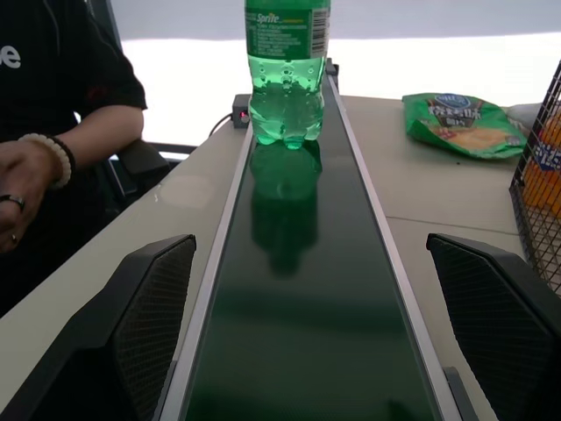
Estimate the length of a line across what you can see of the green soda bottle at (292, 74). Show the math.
True size ≈ 5.8 cm
Edge pixels: (251, 74), (323, 74)
Apparent size = 323 − 251 = 72 px
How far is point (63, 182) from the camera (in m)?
0.485
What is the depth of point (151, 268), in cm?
7.3
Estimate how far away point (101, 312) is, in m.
0.062
